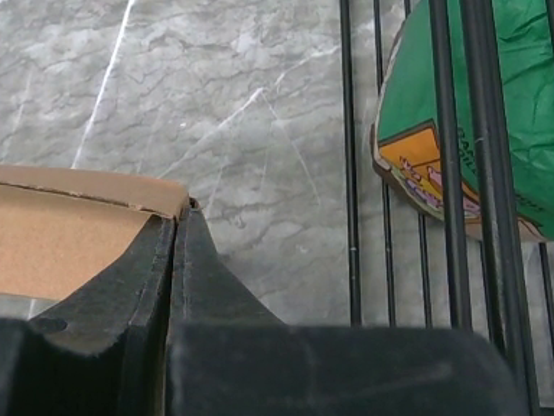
Input: left/right distance from the fingertips to the green bag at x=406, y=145
Output: right by 8.7 centimetres
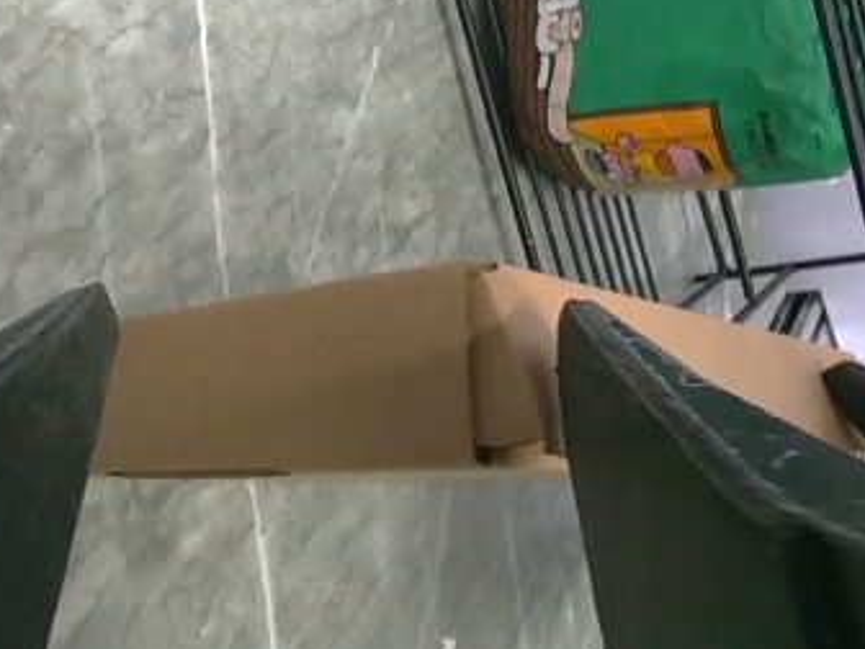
Input: left/right distance from the fingertips to the box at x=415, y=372
Output: right by 1.3 centimetres
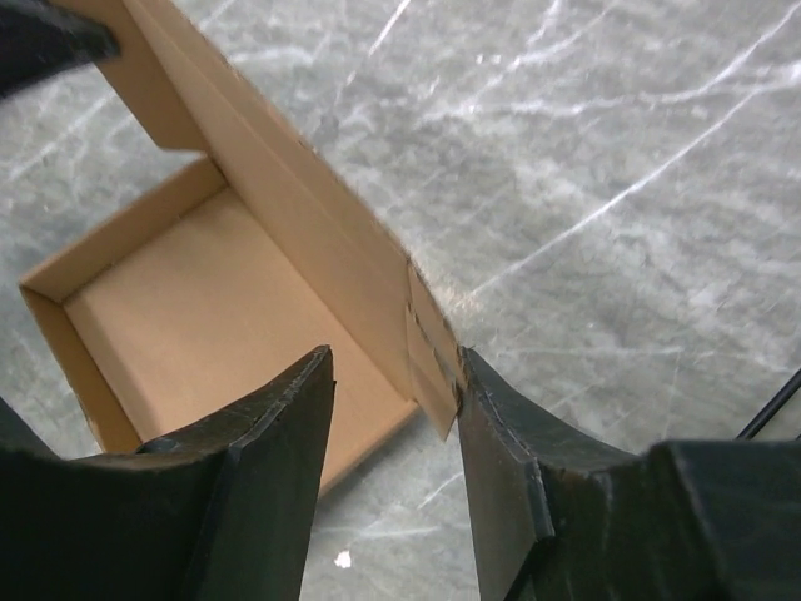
Input: left/right distance from the fingertips to the box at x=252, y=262
Output: left by 9.3 centimetres
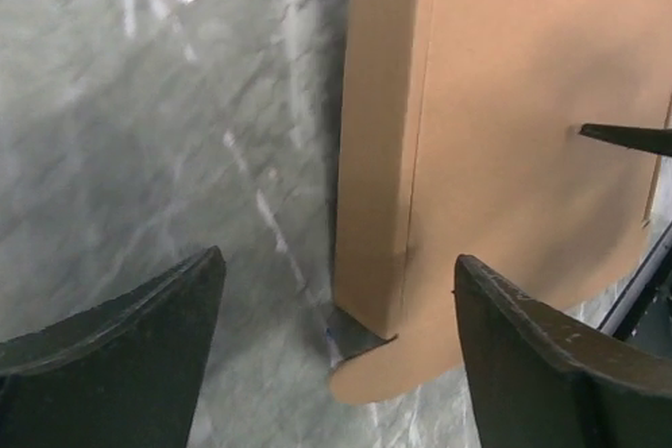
Input: left/right distance from the fingertips to the box at x=501, y=30
Output: right by 5.1 centimetres
